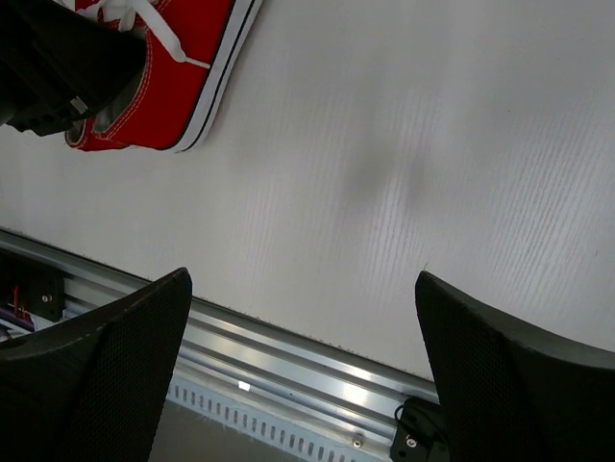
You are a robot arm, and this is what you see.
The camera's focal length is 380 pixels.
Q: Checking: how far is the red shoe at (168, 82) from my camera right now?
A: 27.0cm
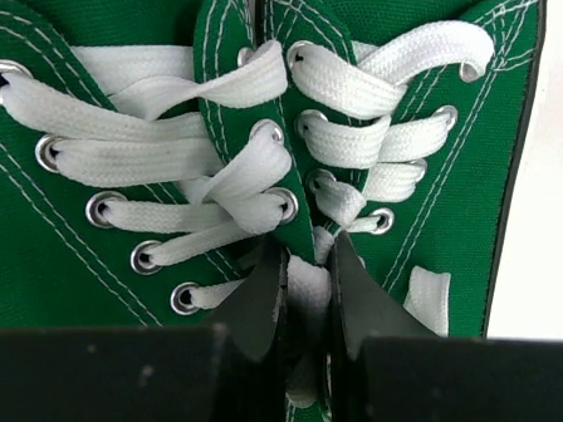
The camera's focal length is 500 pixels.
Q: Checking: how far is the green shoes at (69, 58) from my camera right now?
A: 10.5cm
